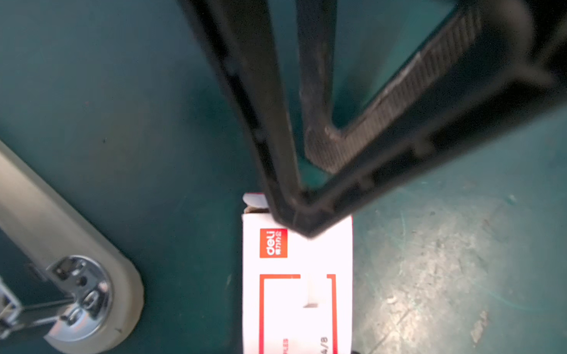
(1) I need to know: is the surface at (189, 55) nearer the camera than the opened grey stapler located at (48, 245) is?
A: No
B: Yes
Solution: A: No
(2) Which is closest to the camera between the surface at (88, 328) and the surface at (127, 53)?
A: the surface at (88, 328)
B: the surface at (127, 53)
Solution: A: the surface at (88, 328)
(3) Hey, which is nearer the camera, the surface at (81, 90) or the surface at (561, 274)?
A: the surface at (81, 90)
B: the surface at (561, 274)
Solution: B: the surface at (561, 274)
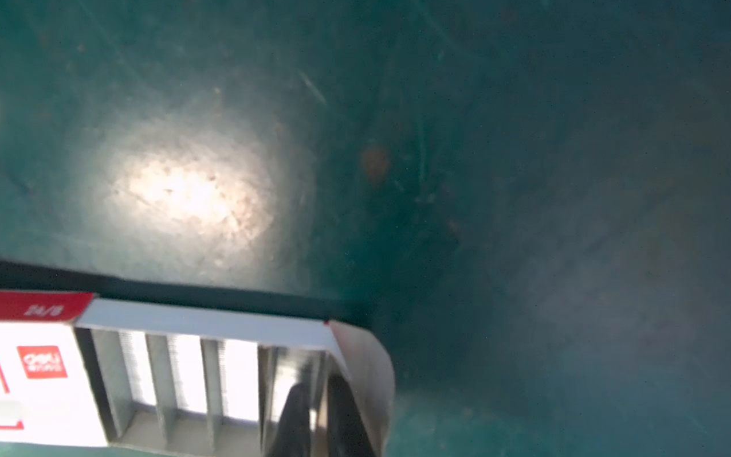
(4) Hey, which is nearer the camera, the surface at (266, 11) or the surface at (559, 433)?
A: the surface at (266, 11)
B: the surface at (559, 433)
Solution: A: the surface at (266, 11)
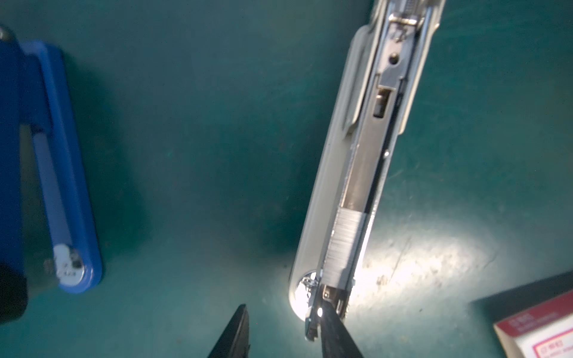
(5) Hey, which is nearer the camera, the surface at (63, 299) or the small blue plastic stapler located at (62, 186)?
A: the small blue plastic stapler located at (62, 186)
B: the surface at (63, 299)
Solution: A: the small blue plastic stapler located at (62, 186)
